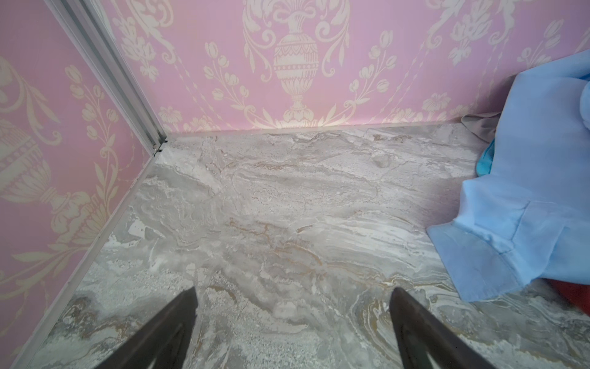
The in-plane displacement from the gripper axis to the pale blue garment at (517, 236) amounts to 9.1 inches to the right and 2.1 inches down.
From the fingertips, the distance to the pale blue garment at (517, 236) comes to 10.2 inches.
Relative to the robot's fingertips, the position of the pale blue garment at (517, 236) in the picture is higher.
